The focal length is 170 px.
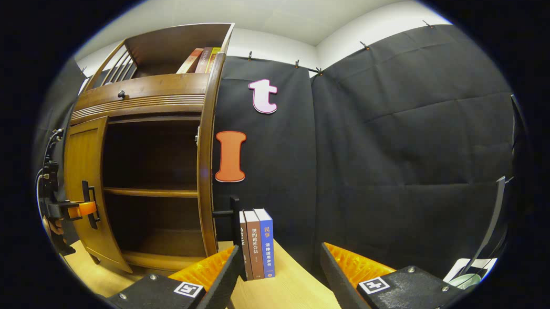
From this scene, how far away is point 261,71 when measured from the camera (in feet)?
3.776

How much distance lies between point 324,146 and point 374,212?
59.9 centimetres

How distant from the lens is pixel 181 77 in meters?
0.412

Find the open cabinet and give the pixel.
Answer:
[147,92]

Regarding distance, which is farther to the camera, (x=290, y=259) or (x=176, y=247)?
(x=290, y=259)

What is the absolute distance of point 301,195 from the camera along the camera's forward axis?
1.066 metres

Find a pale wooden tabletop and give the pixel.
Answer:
(273, 301)

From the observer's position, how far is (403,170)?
1.885 feet

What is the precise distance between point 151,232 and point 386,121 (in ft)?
4.378

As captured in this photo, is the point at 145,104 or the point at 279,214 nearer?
the point at 145,104

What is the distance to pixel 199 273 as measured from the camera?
80 millimetres

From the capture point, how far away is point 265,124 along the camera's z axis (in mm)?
1083

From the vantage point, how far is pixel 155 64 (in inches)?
28.25

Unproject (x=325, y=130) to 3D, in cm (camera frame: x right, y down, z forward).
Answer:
(35.1, -19.6, 113.0)

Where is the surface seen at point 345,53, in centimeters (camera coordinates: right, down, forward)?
(82.9, -139.6, 154.8)

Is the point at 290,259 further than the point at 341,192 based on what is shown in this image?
No

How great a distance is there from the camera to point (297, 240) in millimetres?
1002

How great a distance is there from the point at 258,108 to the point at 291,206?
760 millimetres

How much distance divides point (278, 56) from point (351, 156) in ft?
5.993
